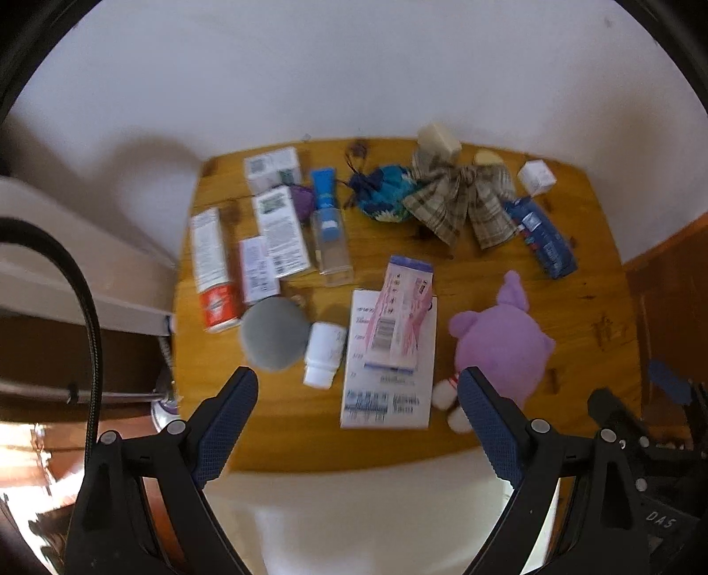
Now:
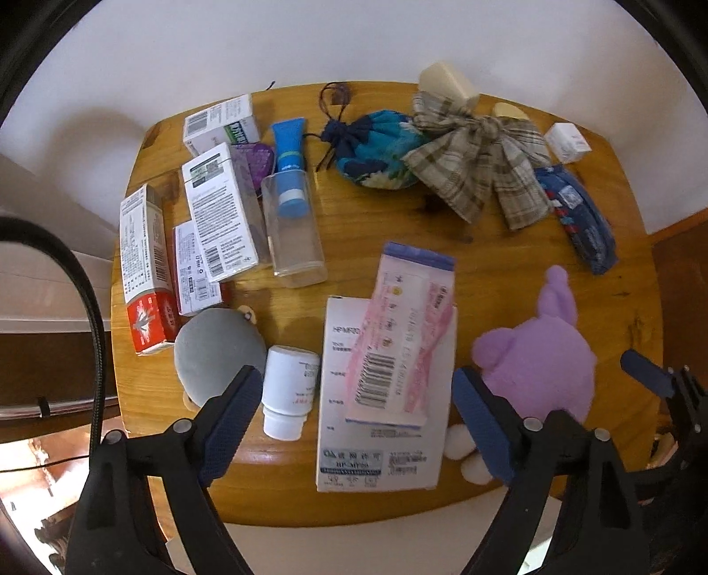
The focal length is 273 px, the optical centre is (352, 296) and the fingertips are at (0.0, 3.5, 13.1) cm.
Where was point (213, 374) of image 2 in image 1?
[270, 342]
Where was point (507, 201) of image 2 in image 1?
[479, 228]
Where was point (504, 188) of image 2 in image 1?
[477, 219]
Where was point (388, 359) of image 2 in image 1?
[391, 325]
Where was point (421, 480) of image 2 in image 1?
[416, 420]
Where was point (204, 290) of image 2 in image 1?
[266, 285]
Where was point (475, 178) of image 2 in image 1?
[453, 213]
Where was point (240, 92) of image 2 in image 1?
[282, 141]
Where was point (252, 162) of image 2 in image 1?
[299, 199]
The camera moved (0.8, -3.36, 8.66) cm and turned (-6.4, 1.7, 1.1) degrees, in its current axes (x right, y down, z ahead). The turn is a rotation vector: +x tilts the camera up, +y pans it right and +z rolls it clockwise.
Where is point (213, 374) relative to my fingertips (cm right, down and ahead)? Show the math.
Match in image 1: (270, 342)
Lens distortion: too large to triangulate
Depth by eye ≈ 14.2 cm
Right of the camera ≈ -8.2 cm
Down from the camera ≈ 4.7 cm
Offset = (right, down, depth) - fingertips = (-8.2, 4.7, 14.2) - (0.0, 3.5, 13.1) = (-8.2, 1.2, 1.1) cm
Between the fingers? no
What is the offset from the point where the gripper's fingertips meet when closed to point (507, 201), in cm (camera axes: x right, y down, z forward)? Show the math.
Match in image 1: (479, 228)
Lens distortion: too large to triangulate
Depth by eye ≈ 19.1 cm
Right of the camera ≈ 12.9 cm
Down from the camera ≈ -7.9 cm
Offset = (right, down, depth) - fingertips = (12.9, -7.9, 19.1) - (0.0, 3.5, 13.1) = (12.9, -11.4, 6.0) cm
Between the fingers? no
